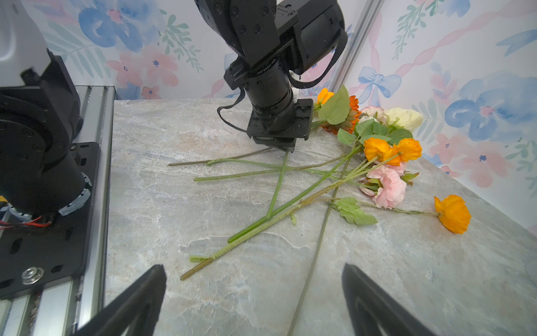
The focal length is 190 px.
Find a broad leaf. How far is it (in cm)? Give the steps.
Position in the image: (334, 110)
Edge pixels: (329, 98), (347, 117)
Size in the image = √((347 - 329)² + (117 - 98)²) = 26 px
Real size ≈ 6.7 cm
Distance from the camera = focal length × real size / size in the image = 190 × 6.7 / 26 = 49.0 cm
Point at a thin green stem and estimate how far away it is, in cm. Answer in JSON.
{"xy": [282, 173], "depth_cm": 34.5}
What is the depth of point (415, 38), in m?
0.519
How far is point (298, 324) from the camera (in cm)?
19.5
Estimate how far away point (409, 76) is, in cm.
54.1
